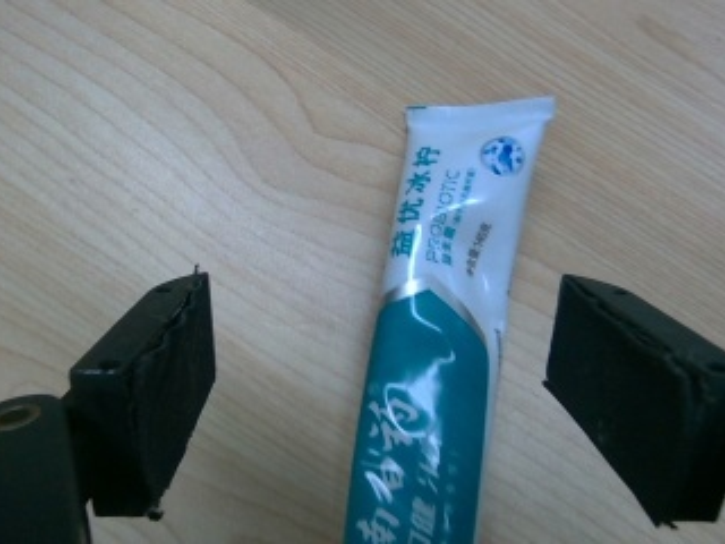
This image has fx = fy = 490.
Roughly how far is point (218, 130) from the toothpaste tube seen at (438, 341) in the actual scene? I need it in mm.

99 mm

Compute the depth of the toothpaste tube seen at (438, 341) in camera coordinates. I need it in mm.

131 mm

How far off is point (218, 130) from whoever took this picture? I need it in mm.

162 mm

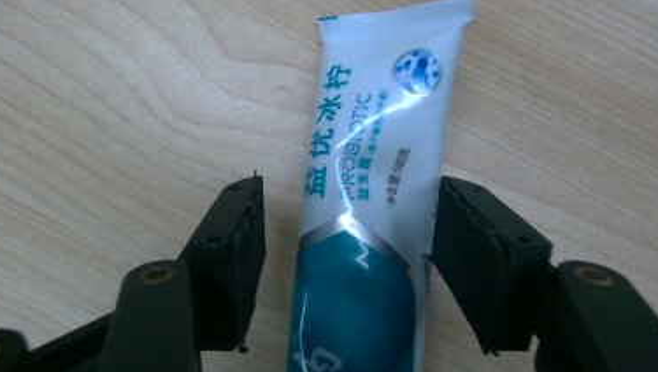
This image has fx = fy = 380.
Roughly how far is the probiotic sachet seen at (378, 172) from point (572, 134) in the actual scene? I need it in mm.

68 mm

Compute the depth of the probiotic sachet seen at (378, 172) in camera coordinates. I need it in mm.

102 mm

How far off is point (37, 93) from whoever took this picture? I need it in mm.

120 mm

